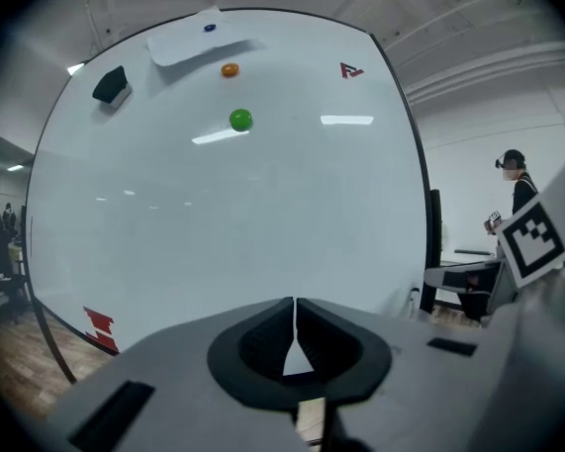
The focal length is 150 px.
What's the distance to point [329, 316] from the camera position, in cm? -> About 7.3 centimeters
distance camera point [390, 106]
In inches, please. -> About 8.4 inches
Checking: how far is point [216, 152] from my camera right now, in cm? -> About 18.0 centimeters
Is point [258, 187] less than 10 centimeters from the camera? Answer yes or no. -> No
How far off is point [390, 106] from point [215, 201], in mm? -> About 375 millimeters
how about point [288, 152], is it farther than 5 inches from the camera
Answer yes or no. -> Yes
